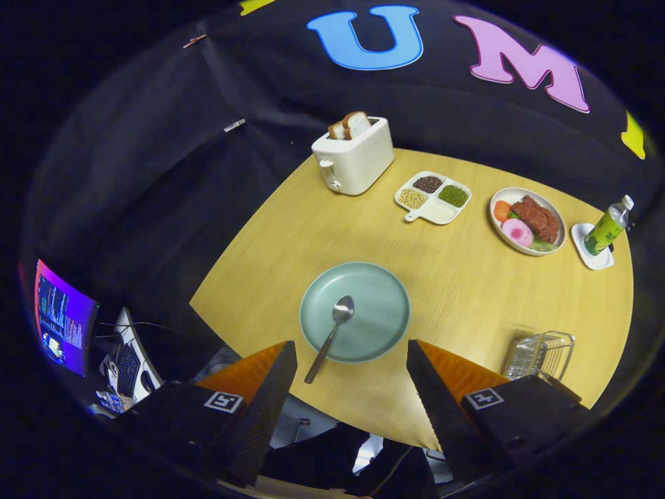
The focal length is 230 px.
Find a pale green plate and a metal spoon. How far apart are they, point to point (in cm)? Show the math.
Pale green plate: at (382, 298), depth: about 41.0 cm
Metal spoon: at (332, 333), depth: about 38.2 cm
Difference across the image: about 11.4 cm
Depth difference = 41.0 - 38.2 = 2.8 cm
Straight-line distance = sqrt(difference across the image^2 + depth difference^2) = sqrt(11.4^2 + 2.8^2) = 11.7 cm
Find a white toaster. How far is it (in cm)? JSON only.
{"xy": [355, 158], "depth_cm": 47.6}
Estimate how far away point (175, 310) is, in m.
0.80
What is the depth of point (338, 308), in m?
0.41
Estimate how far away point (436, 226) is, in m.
0.48
